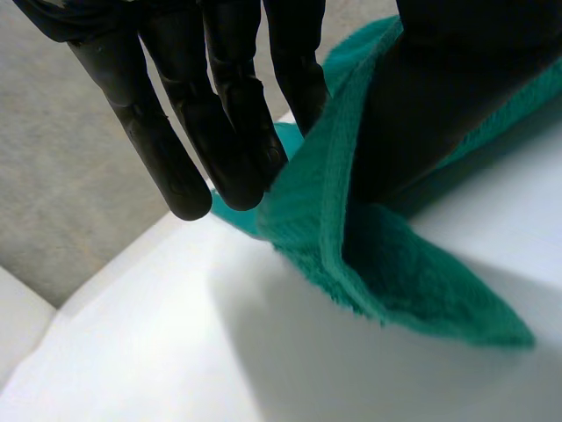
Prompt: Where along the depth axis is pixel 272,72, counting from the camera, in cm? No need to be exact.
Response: 59cm

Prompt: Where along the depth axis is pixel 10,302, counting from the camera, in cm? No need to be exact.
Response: 45cm

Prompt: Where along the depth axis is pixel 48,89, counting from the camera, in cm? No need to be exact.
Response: 48cm

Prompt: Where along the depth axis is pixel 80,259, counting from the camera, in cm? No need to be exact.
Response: 54cm

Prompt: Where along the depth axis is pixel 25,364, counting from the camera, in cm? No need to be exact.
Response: 37cm

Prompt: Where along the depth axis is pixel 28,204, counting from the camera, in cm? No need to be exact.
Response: 50cm

